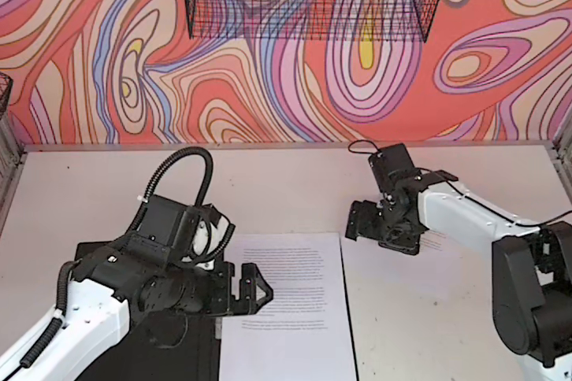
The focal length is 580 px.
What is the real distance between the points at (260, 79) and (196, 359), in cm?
56.1
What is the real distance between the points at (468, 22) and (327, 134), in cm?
36.1
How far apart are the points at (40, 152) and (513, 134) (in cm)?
104.2
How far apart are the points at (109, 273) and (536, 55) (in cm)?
94.8
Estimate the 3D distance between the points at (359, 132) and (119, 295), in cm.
82.6
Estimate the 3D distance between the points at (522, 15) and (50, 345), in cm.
98.5
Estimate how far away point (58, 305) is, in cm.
52.2
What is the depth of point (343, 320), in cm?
97.4
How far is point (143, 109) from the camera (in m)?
1.205
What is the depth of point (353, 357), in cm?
93.1
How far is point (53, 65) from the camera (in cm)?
111.8
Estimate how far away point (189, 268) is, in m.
0.705
